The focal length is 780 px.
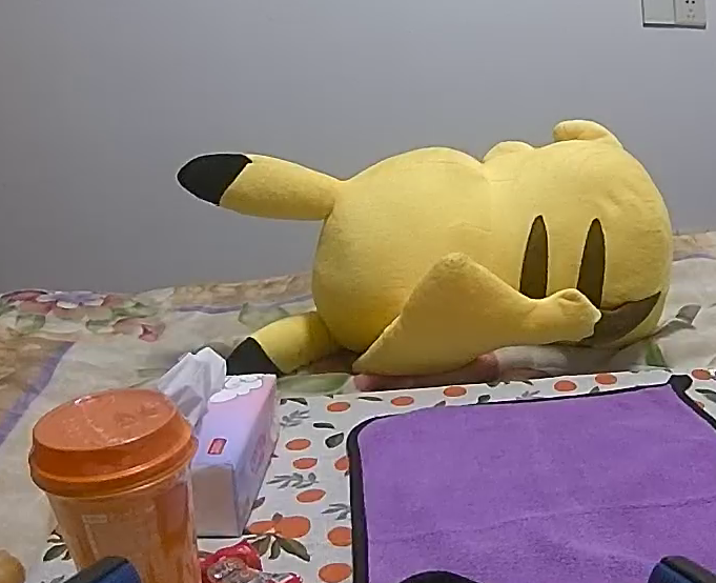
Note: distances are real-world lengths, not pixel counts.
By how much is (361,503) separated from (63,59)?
1616 millimetres

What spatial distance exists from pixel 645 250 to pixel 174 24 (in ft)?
4.469

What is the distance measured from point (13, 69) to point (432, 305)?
152.1 centimetres

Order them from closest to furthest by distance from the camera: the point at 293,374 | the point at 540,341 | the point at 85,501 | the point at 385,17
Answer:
the point at 85,501
the point at 540,341
the point at 293,374
the point at 385,17

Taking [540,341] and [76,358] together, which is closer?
[540,341]

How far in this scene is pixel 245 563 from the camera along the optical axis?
1.498ft

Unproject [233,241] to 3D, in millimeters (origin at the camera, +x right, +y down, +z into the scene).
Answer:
(-302, -124, 1902)

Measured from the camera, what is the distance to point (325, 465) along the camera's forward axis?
58.6 centimetres

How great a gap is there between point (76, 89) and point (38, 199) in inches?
11.48

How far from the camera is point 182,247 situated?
1905 mm

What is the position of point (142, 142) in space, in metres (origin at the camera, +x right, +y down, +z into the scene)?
(-0.521, -0.367, 1.831)

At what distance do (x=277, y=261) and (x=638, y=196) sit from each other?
48.74 inches

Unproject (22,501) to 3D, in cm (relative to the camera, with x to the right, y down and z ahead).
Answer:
(-27.3, 16.2, 57.5)

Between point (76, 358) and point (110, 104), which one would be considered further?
point (110, 104)

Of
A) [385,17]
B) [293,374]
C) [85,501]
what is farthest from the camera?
[385,17]

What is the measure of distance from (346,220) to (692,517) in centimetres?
45.7

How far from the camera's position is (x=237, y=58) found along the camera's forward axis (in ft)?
5.855

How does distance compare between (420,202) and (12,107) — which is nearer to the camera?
(420,202)

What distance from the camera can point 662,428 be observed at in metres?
0.586

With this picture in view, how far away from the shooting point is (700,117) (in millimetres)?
1816

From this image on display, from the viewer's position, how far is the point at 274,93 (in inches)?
71.21

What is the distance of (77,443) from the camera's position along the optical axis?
336 millimetres

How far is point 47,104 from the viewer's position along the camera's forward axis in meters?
1.800
